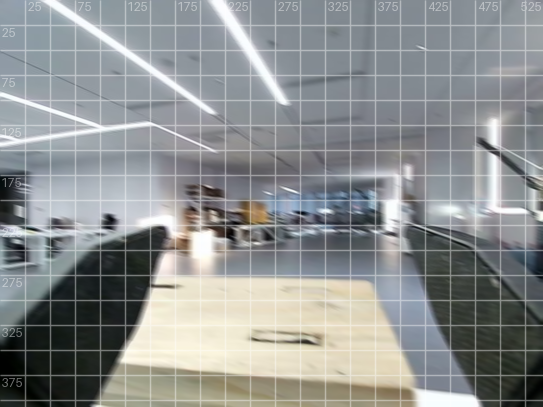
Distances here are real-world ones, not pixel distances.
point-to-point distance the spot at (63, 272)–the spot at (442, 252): 96 millimeters
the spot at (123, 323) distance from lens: 69 millimeters
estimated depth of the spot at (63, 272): 58 millimeters
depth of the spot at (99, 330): 61 millimeters
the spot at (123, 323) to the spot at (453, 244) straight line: 91 millimeters
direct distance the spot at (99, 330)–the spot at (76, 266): 16 millimeters
